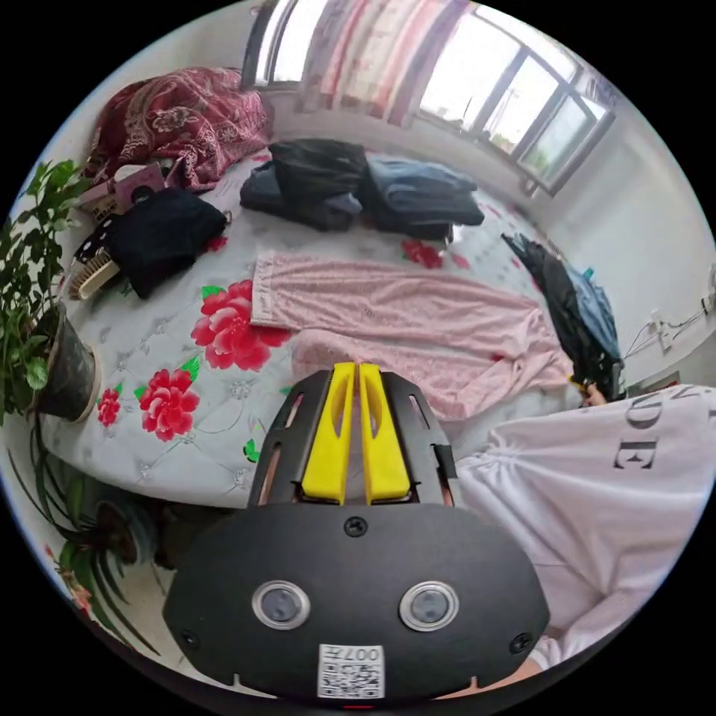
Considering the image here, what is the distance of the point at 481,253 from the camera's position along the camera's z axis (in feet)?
2.151

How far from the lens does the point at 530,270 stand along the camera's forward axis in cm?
76.9

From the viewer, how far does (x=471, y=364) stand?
422mm

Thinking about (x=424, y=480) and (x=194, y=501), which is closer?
(x=424, y=480)

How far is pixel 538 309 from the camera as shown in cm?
61.8

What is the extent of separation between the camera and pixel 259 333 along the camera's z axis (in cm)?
33.5

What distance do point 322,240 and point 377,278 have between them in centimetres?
17.1

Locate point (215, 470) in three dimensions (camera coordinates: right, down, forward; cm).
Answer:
(-21.1, 15.2, 23.7)

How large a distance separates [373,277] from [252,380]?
32.8 centimetres

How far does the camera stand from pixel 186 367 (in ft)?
0.918

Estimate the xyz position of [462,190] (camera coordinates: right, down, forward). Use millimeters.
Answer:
(280, -479, 422)

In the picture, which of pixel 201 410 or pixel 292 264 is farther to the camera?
pixel 292 264

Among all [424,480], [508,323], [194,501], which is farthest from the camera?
[508,323]

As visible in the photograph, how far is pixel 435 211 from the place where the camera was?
46.0cm

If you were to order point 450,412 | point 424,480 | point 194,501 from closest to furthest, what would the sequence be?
point 424,480, point 194,501, point 450,412

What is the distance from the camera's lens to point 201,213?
0.314 metres

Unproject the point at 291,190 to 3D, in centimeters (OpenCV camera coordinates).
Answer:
(-15.7, -39.4, 36.6)

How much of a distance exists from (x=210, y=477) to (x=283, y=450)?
0.281 meters

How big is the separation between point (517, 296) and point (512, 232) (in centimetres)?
77.7

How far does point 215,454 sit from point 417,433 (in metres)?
0.306

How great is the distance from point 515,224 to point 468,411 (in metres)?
1.561

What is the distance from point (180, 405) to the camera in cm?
25.6

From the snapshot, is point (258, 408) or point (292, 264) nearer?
point (258, 408)
